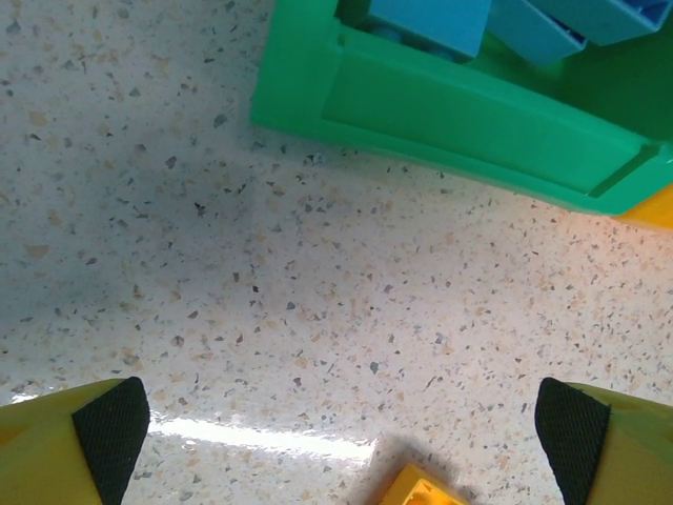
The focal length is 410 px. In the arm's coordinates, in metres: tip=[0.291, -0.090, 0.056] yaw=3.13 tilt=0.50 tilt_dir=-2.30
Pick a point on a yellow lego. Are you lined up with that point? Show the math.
Yellow lego: pixel (414, 488)
Where the gripper would land: (296, 341)
Gap right in the image ≈ 0.038 m
Gap up in the image ≈ -0.053 m
Image right, in the arm's axes = (cos(yaw), sin(yaw)) = (cos(3.13), sin(3.13)) = (-1.000, 0.012)
Image up, in the arm's axes = (-sin(yaw), cos(yaw)) = (-0.012, -1.000)
Move = gap right · image right + gap up · image up = 0.038 · (-1.000, 0.012) + (-0.053) · (-0.012, -1.000) = (-0.037, 0.053) m
Goal = tip + move = (0.291, -0.090) + (-0.037, 0.053) = (0.254, -0.037) m
Length of the move = √((-0.037)² + 0.053²) = 0.065 m
Lined up (within 0.02 m)? 0.065 ≥ 0.02, so no
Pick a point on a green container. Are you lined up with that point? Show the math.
Green container: pixel (573, 134)
Where the gripper would land: (296, 341)
Gap right in the image ≈ 0.065 m
Gap up in the image ≈ 0.064 m
Image right, in the arm's axes = (cos(yaw), sin(yaw)) = (cos(3.13), sin(3.13)) = (-1.000, 0.012)
Image up, in the arm's axes = (-sin(yaw), cos(yaw)) = (-0.012, -1.000)
Move = gap right · image right + gap up · image up = 0.065 · (-1.000, 0.012) + 0.064 · (-0.012, -1.000) = (-0.066, -0.063) m
Goal = tip + move = (0.291, -0.090) + (-0.066, -0.063) = (0.225, -0.153) m
Length of the move = √((-0.066)² + (-0.063)²) = 0.091 m
Lined up (within 0.02 m)? 0.091 ≥ 0.02, so no
